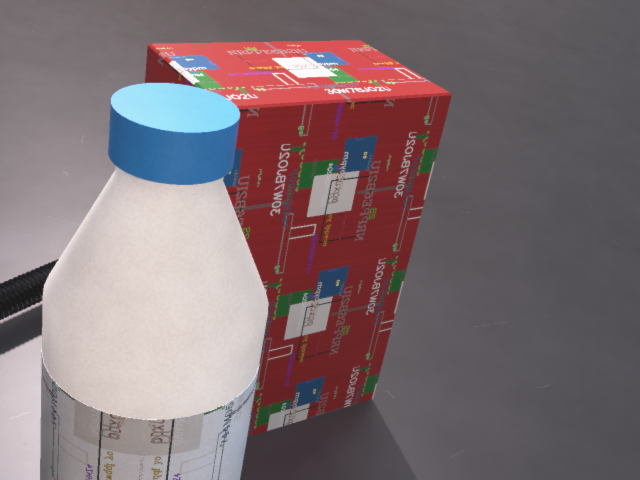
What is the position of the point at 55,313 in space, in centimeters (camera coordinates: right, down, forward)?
(-6.4, 1.8, 20.6)

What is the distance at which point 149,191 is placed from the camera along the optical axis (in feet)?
0.64

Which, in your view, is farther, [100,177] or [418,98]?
[100,177]

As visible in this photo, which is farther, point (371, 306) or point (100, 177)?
point (100, 177)

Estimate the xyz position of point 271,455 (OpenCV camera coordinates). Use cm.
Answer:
(-2.0, 8.9, 35.0)

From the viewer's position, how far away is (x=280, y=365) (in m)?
0.34

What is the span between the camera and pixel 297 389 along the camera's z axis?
0.36 meters

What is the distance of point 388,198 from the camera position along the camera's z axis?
0.33 m

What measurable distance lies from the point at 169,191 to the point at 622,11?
1.27 meters

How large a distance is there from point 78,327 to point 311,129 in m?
0.12

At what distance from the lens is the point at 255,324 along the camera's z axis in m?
0.22

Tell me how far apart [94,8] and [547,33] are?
57.6 cm

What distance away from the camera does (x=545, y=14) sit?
46.90 inches

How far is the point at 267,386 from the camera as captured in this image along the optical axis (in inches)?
13.65

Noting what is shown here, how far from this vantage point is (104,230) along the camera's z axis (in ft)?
0.66

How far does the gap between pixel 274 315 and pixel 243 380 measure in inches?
4.25

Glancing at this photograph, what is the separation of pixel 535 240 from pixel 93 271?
416mm

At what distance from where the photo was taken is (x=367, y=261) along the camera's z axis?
341 mm

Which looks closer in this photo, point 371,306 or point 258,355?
point 258,355

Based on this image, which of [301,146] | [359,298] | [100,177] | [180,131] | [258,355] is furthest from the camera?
[100,177]

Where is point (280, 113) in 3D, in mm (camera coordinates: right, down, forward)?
(-13, -42, 280)

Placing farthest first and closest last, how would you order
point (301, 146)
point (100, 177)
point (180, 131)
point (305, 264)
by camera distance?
point (100, 177)
point (305, 264)
point (301, 146)
point (180, 131)
